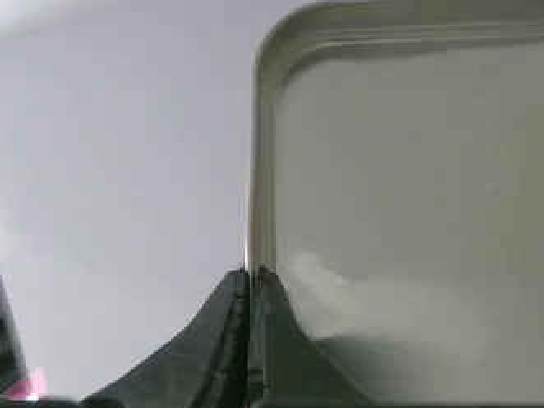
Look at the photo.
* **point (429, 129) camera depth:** 17.7 cm.
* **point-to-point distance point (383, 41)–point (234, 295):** 8.8 cm.
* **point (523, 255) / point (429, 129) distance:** 4.2 cm.
